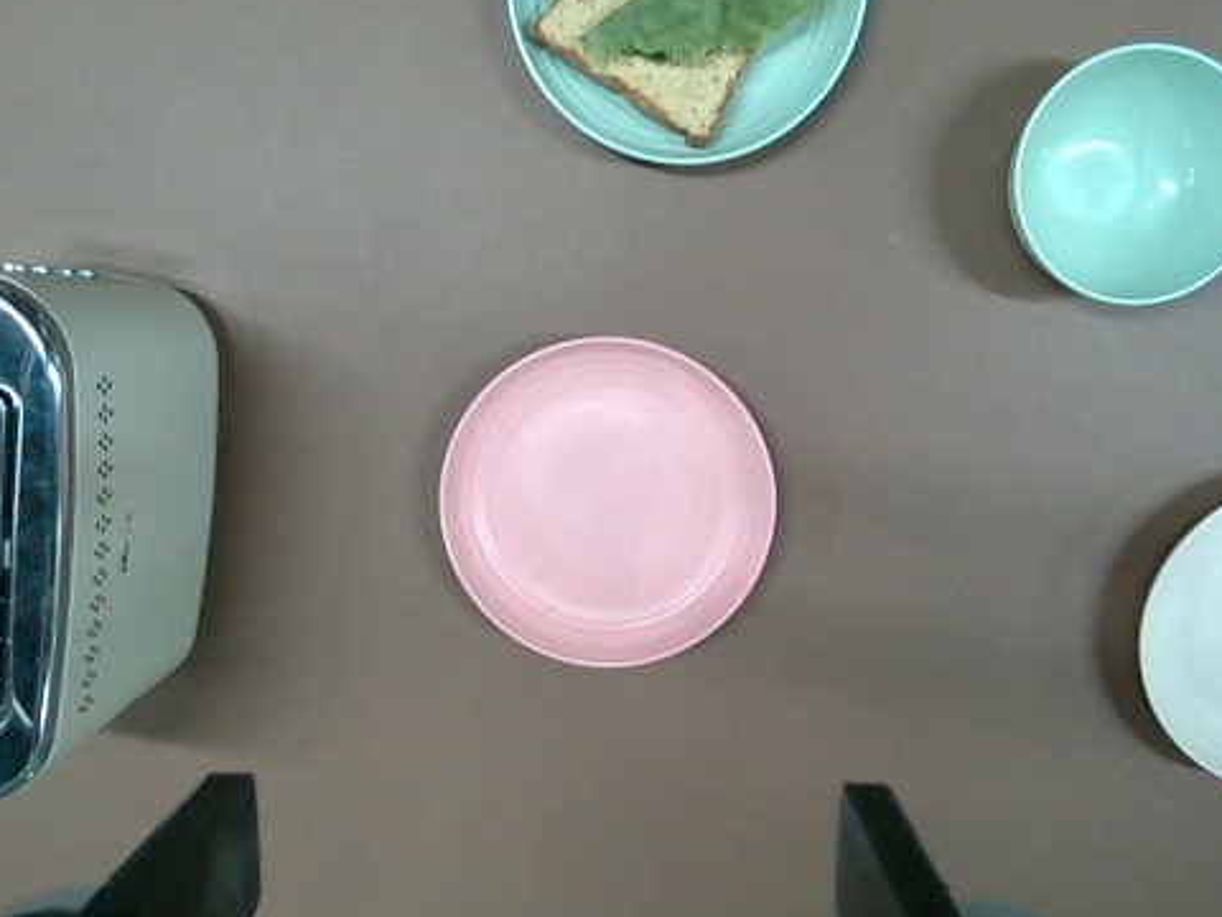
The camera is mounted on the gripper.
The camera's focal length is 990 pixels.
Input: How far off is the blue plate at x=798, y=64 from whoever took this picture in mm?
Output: 558 millimeters
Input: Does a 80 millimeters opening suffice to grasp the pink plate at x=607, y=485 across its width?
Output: no
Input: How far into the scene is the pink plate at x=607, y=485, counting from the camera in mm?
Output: 605 millimeters
